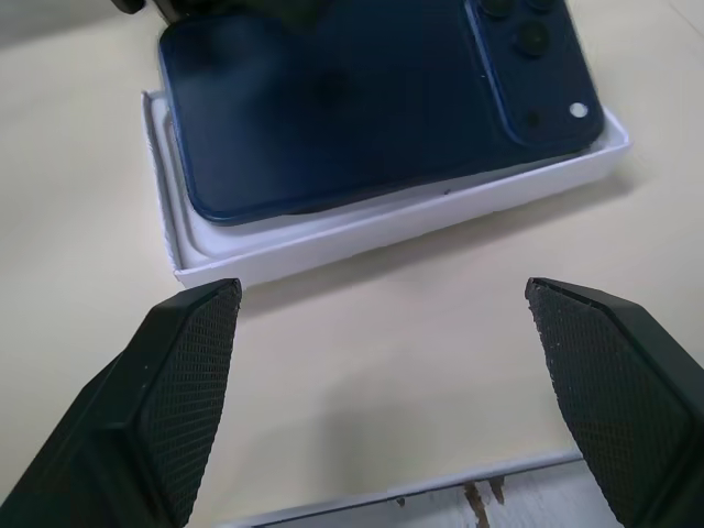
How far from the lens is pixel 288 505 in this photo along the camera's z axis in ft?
0.404

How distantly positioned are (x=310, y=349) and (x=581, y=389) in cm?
8.6

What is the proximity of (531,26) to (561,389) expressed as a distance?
0.139 m

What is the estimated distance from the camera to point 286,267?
15.0 cm

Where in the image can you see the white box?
(386, 221)

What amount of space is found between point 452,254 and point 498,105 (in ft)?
0.187

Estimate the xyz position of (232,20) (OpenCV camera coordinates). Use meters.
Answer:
(-0.042, -0.090, 0.158)

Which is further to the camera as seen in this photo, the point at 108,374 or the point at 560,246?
the point at 560,246

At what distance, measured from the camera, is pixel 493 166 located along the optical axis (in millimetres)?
154

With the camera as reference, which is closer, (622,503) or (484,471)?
(622,503)

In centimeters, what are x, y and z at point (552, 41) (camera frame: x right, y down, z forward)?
(7.8, -8.5, 16.3)

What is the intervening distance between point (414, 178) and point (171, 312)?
0.330 ft

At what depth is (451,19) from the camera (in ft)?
0.531

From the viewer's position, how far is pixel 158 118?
0.170 m

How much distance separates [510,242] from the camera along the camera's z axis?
163 mm

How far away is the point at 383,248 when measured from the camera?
0.164m

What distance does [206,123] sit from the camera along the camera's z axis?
0.153m
